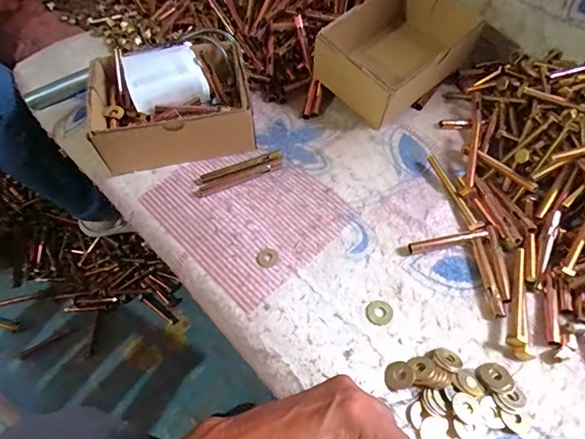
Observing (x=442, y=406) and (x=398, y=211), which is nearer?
(x=442, y=406)

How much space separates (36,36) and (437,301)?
0.76 meters

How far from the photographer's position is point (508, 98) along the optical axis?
529mm

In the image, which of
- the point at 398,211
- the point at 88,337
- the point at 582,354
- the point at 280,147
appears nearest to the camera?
the point at 582,354

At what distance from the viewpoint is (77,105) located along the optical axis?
58.1 centimetres

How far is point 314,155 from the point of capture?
1.710 ft

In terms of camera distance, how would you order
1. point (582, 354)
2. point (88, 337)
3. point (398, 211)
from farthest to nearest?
point (88, 337) > point (398, 211) > point (582, 354)

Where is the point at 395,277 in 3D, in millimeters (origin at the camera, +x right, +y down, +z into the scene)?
(107, 60, 423)

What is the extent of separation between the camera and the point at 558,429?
0.34 meters

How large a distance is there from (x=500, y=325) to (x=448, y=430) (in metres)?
0.11

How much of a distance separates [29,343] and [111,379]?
19.8cm

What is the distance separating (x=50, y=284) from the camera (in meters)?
0.96

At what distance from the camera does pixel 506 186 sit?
0.48 metres

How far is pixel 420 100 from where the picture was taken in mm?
562

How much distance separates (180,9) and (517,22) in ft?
1.71

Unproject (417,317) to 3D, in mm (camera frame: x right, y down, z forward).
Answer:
(122, 95, 399)

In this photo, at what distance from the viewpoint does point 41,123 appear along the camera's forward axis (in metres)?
0.58

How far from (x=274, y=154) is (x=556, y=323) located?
34.6cm

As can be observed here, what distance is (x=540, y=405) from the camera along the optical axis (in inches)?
13.74

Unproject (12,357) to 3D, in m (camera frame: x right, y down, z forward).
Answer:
(-0.598, 0.294, 0.873)

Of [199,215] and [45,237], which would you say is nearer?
[199,215]

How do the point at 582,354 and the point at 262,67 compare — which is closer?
the point at 582,354

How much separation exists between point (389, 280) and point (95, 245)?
0.80m
